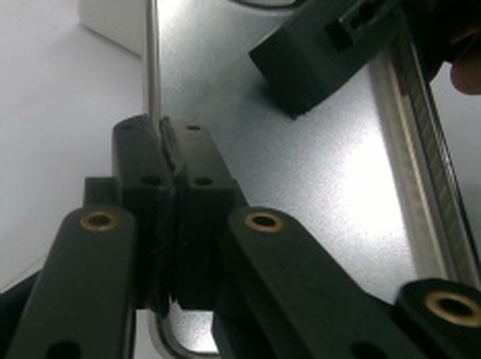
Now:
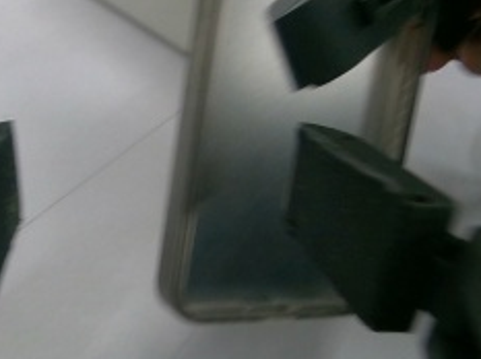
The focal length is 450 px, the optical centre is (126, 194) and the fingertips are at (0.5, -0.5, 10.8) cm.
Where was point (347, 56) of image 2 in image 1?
[329, 82]
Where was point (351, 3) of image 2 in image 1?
[325, 27]
